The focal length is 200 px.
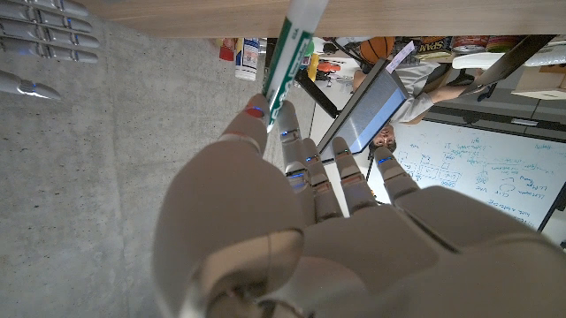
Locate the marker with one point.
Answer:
(296, 40)

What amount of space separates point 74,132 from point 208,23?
60.3 cm

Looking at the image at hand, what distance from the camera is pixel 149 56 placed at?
2.681 feet

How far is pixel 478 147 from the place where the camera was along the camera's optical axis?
57.50 inches

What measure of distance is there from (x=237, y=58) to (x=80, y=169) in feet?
2.43

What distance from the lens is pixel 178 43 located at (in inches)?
35.40

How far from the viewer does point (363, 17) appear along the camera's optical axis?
0.35 meters

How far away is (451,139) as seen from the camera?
5.037 feet

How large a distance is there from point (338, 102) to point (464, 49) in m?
1.67

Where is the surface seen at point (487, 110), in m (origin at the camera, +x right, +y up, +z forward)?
(1.505, 0.394, 1.448)

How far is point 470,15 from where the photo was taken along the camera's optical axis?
0.29 metres

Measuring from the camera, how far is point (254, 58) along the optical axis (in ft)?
3.06

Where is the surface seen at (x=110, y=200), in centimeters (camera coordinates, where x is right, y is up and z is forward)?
(-73.4, -12.5, 82.7)

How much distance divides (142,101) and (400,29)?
3.098ft

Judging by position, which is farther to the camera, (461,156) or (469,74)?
(461,156)

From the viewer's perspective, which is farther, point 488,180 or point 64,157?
point 488,180

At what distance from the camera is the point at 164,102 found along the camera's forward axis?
909mm

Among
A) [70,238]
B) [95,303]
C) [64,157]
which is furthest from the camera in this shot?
[95,303]
